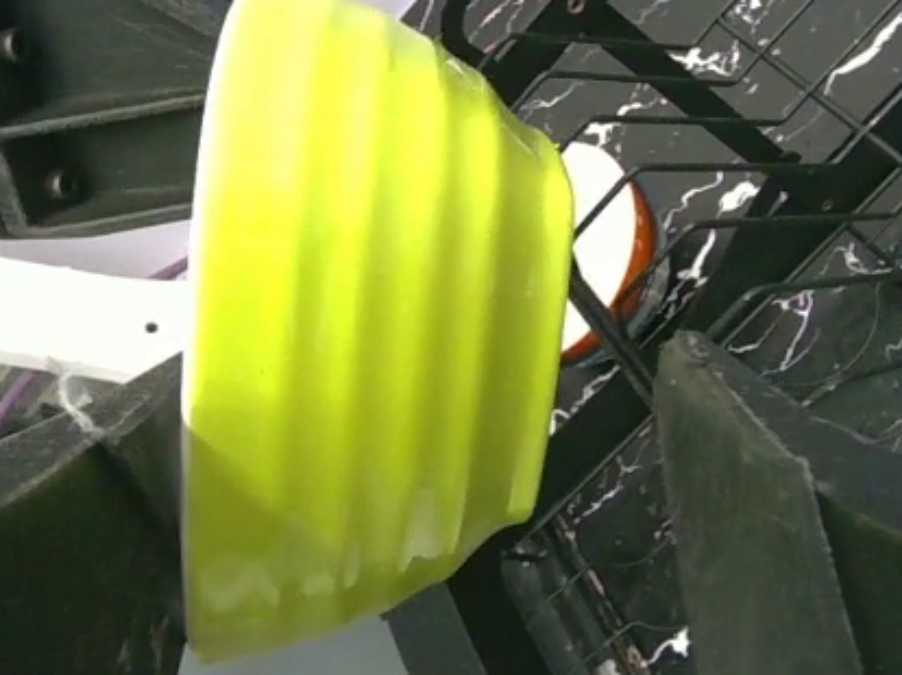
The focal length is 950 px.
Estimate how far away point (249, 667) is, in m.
0.621
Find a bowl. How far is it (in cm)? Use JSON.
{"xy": [380, 194], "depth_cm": 11.2}
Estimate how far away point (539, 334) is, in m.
0.128
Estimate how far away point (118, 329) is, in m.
0.482
